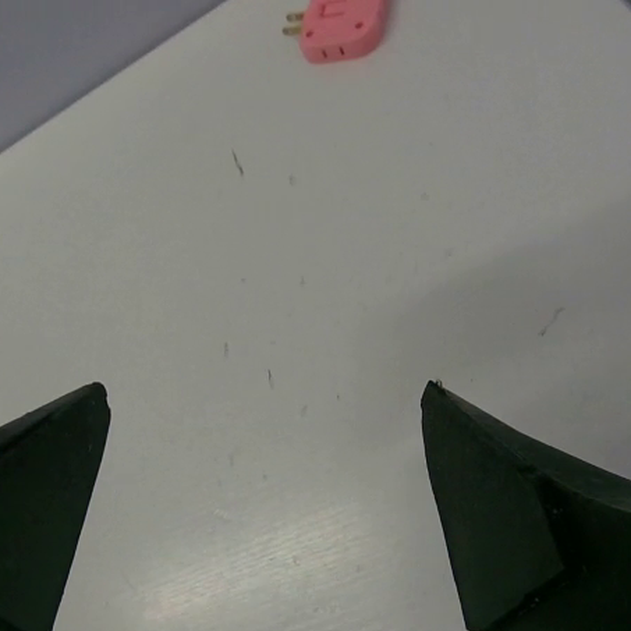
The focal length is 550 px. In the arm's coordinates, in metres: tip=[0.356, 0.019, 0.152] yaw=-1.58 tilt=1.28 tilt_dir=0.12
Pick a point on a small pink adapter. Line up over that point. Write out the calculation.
Small pink adapter: pixel (336, 28)
Going straight down, the gripper lands at: (396, 466)
Error right in the picture: about -0.014 m
Error up in the picture: about 0.289 m
Picture right, in the arm's axes = (cos(yaw), sin(yaw)) = (cos(-1.58), sin(-1.58)) = (-0.009, -1.000)
Picture up, in the arm's axes = (-sin(yaw), cos(yaw)) = (1.000, -0.009)
Move = error right * picture right + error up * picture up = -0.014 * (-0.009, -1.000) + 0.289 * (1.000, -0.009) = (0.289, 0.011) m
Goal = tip + move = (0.356, 0.019) + (0.289, 0.011) = (0.645, 0.030) m
Length of the move = sqrt(0.289^2 + 0.011^2) = 0.289 m
Lined up to begin with (within 0.02 m)? 0.289 >= 0.02, so no
